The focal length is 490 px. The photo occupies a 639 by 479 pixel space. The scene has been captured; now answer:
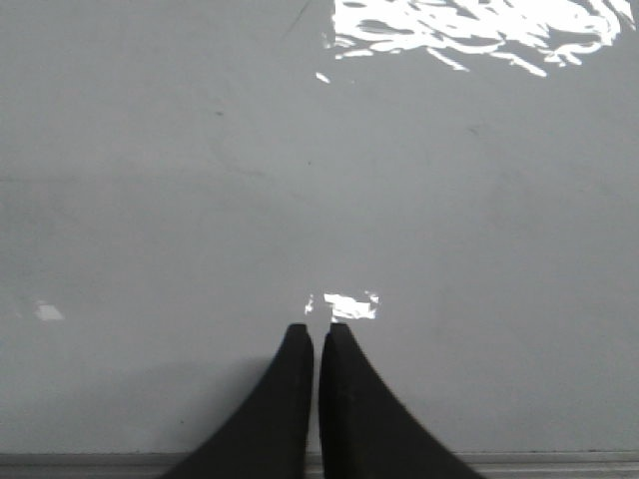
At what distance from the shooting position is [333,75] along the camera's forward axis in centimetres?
15.4

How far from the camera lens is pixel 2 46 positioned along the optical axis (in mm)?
148

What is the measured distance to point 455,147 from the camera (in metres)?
0.15

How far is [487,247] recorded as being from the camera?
6.01 inches

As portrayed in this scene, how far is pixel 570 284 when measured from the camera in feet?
0.50

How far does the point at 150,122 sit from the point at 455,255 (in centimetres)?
10.1

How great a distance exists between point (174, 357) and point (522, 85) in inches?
5.36

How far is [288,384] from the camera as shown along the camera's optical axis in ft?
0.28

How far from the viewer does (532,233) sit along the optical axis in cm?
15.4

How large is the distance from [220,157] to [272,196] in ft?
0.06

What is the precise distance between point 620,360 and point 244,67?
14.7cm

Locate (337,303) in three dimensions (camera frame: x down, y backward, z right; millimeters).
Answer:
(25, -148, 5)

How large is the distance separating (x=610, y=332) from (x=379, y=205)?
8.1cm

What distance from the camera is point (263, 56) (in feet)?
0.50

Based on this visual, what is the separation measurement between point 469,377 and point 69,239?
0.410ft

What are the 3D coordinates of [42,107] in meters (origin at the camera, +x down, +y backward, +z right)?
(-0.033, -0.147, -0.082)

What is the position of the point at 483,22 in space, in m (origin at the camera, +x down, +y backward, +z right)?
(-0.063, -0.160, 0.053)

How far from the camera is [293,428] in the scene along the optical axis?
0.07 metres
